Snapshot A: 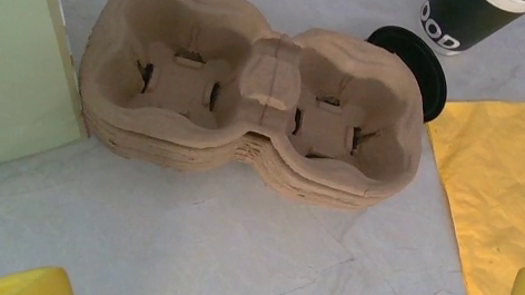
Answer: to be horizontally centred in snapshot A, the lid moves left.
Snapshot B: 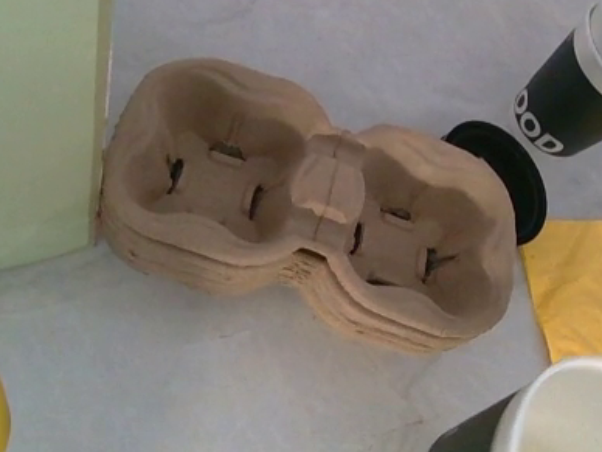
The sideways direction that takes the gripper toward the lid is right.
